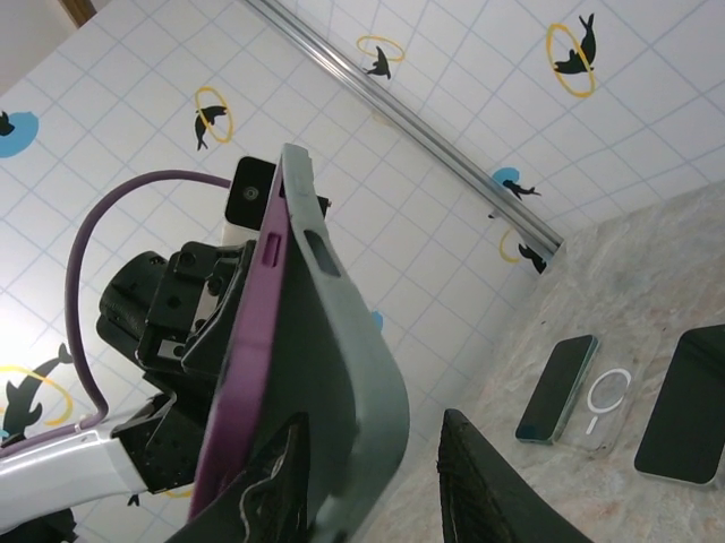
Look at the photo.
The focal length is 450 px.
The black phone @ (685,421) lies to the gripper's right.
In this image, the depth of the black phone @ (685,421) is roughly 14 inches.
